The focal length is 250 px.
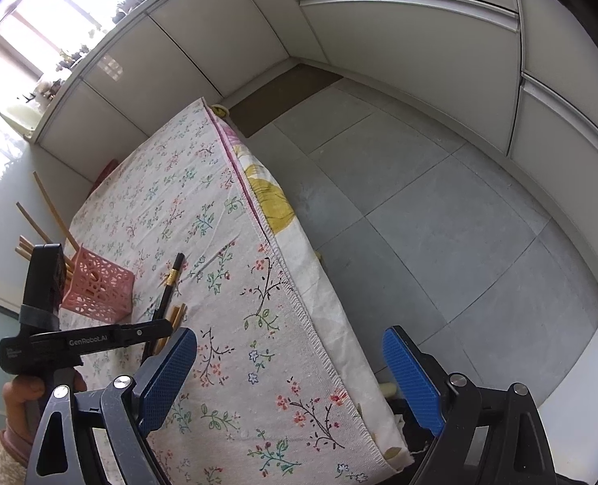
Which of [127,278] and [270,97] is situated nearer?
[127,278]

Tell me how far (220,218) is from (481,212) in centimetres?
50.9

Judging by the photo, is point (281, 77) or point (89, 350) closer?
point (89, 350)

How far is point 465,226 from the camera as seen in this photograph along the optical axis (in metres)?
0.436

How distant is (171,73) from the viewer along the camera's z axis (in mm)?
810

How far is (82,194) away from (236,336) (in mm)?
1215

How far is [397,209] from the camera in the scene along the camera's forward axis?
0.519 m

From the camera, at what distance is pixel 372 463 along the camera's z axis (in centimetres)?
10.1

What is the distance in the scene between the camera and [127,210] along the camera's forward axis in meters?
0.424

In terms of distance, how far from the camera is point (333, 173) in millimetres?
640

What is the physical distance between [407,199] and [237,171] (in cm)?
39.4

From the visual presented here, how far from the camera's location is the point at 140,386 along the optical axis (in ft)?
0.194

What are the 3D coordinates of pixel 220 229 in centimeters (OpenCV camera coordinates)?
(-8.2, -1.4, 25.3)

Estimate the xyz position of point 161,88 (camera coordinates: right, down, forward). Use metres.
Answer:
(-0.602, -0.707, 0.839)

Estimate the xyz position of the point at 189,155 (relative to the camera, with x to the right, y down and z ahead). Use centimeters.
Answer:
(-18.7, -15.4, 38.2)

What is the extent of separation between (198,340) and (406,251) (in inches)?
16.46

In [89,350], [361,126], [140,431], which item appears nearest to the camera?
[140,431]

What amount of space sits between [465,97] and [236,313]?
1.882 feet

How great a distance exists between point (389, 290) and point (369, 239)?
118 mm

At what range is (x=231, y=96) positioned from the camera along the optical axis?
3.429ft

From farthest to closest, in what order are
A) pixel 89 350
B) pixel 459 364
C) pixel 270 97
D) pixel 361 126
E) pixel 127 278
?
pixel 270 97 > pixel 361 126 > pixel 459 364 > pixel 127 278 > pixel 89 350

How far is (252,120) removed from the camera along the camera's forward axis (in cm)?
95.6

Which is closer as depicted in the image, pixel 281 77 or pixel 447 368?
pixel 447 368
